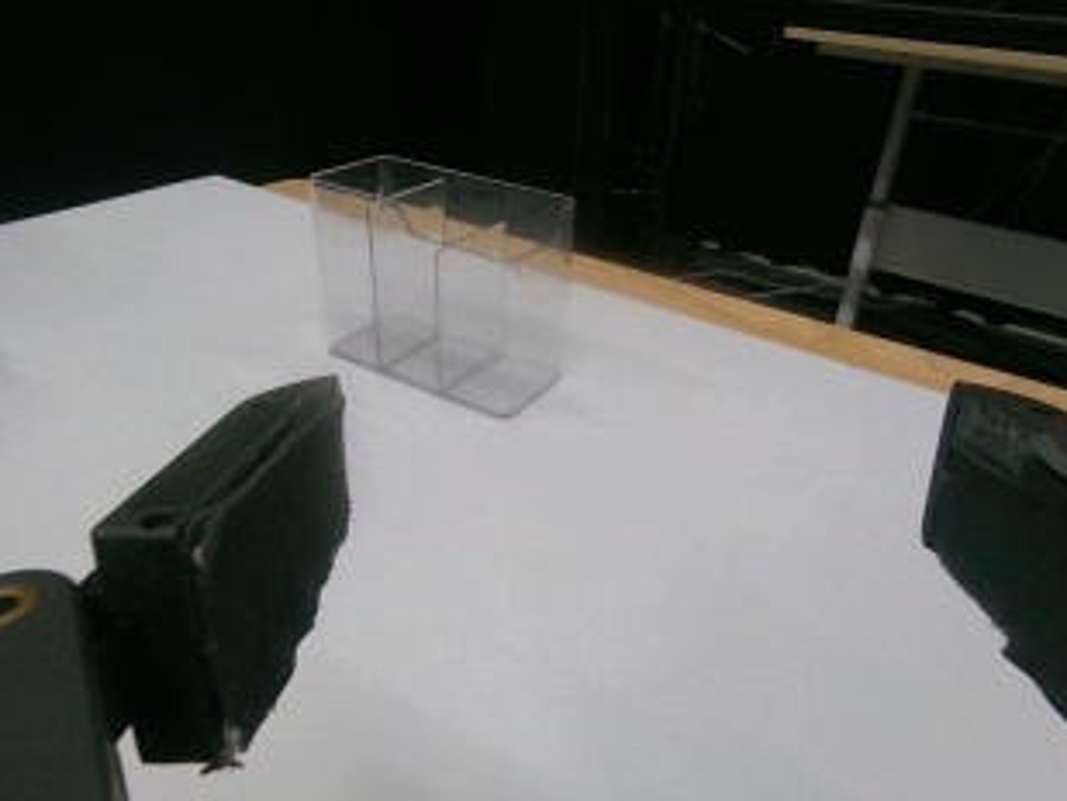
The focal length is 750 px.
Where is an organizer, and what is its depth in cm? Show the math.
Position in the image: (447, 329)
Opposite edges: (318, 257), (564, 314)
Apparent span = √((564 − 318)² + (314 − 257)²) = 253 px
Physical span ≈ 13.3 cm
Depth = focal length × physical span ÷ apparent span = 750 × 13.3 ÷ 253 = 39.4 cm
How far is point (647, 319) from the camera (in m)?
0.490
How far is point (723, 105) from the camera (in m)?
1.957
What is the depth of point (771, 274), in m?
2.118
